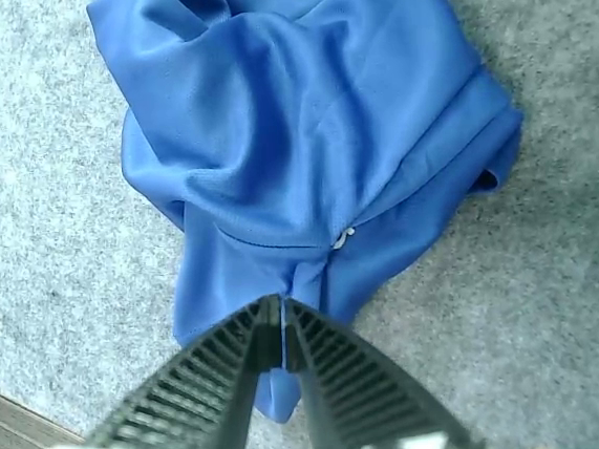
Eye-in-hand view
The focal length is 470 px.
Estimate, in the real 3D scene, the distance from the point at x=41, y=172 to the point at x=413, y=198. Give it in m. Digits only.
0.23
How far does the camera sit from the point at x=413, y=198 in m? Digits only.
0.18
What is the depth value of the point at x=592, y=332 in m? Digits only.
0.19
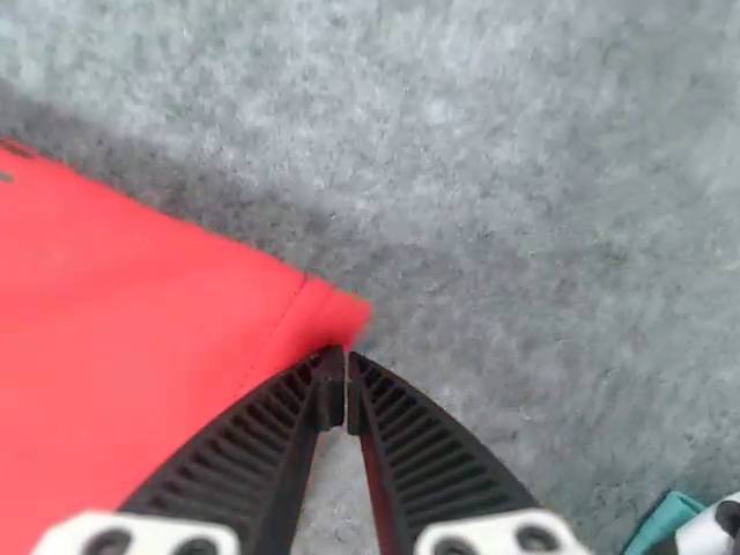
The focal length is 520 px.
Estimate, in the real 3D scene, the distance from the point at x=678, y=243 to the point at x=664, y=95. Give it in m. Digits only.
0.04
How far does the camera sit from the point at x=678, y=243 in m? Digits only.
0.15
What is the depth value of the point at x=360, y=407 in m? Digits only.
0.12
